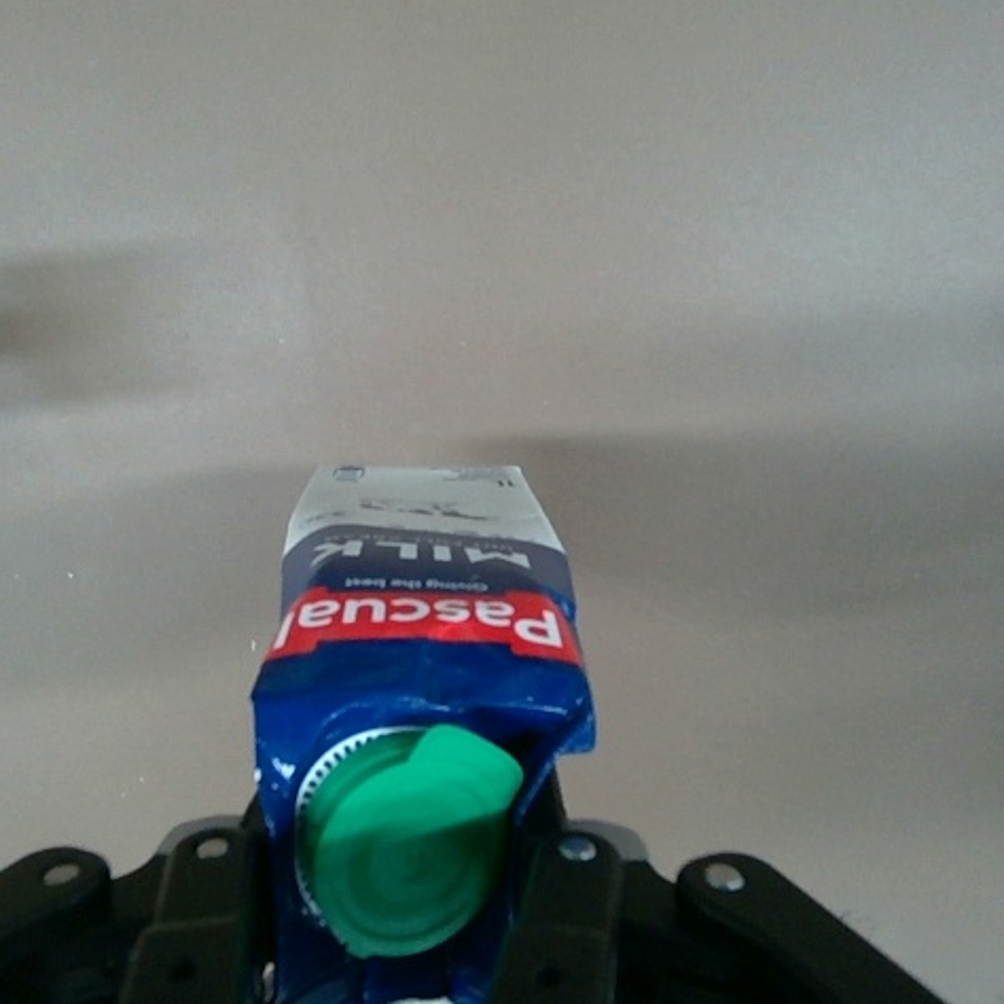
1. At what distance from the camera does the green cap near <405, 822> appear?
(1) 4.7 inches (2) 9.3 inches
1
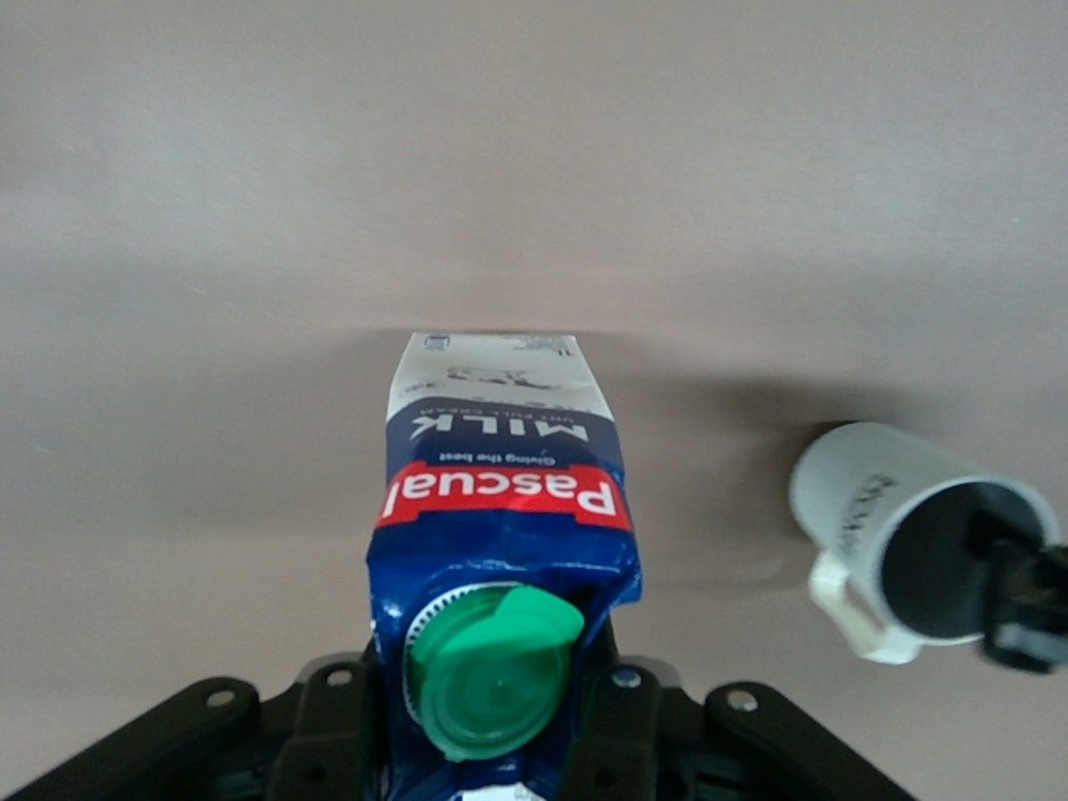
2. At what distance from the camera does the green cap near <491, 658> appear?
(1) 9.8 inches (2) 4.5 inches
2
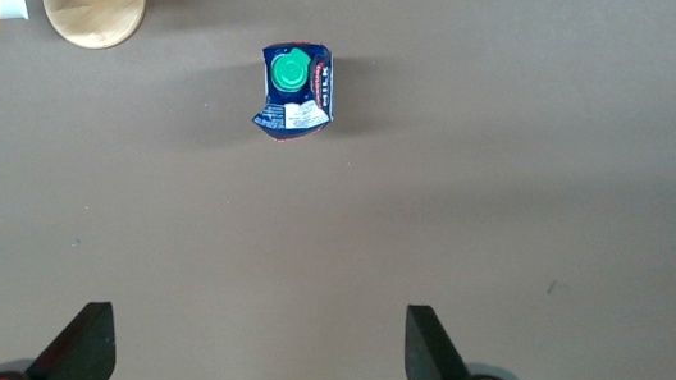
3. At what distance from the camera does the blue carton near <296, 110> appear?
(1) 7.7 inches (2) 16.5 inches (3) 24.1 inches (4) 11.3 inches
2
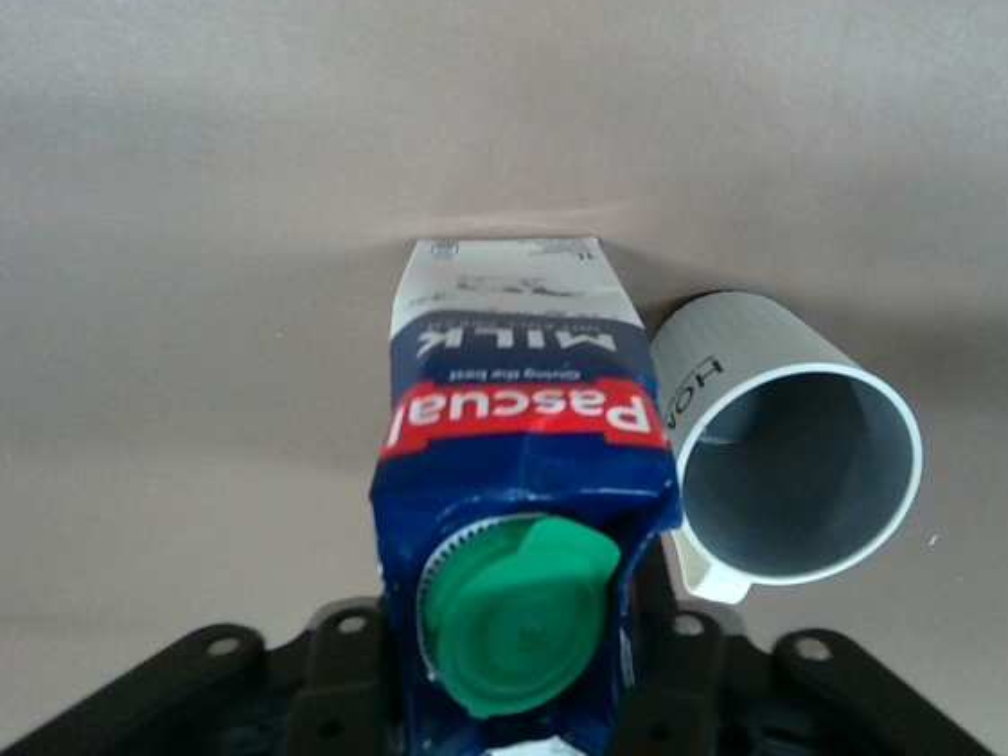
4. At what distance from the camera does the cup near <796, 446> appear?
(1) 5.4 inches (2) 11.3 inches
2
